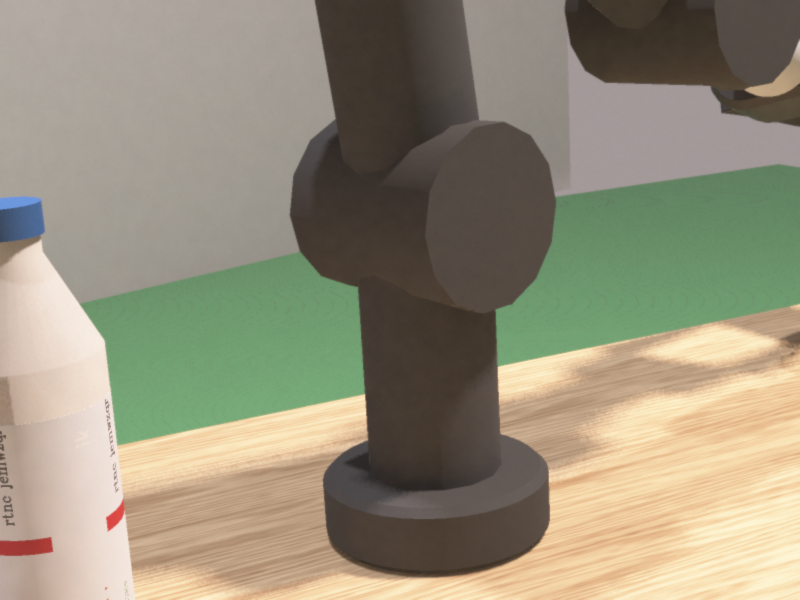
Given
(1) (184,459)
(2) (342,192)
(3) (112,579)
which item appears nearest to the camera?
(3) (112,579)

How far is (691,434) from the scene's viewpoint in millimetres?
784

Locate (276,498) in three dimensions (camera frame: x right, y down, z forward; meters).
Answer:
(-0.070, 0.113, 0.723)

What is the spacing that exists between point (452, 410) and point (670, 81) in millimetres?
230

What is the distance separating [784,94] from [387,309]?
333 mm

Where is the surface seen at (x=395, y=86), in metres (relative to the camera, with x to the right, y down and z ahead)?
(-0.002, -0.097, 0.577)

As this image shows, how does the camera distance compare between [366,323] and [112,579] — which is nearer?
[112,579]

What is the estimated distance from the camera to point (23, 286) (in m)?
0.503

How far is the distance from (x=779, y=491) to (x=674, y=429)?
0.356 ft

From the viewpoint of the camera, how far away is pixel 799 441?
763 millimetres

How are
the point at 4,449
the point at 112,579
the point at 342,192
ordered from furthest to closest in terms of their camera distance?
the point at 342,192 > the point at 112,579 > the point at 4,449

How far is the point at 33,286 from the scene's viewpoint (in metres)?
0.505

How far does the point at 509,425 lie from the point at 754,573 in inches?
9.43

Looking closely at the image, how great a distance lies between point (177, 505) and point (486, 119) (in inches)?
204.35

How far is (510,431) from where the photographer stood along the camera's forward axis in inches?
31.75

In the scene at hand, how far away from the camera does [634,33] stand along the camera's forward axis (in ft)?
2.240

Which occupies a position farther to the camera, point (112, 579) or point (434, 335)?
point (434, 335)

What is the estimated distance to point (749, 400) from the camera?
2.749ft

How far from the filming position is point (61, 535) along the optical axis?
1.686 ft

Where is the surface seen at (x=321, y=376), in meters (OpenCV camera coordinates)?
(-0.219, 0.213, 3.545)

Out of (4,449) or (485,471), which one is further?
(485,471)

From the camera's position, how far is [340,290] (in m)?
4.501

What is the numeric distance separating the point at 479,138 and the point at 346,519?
7.90 inches
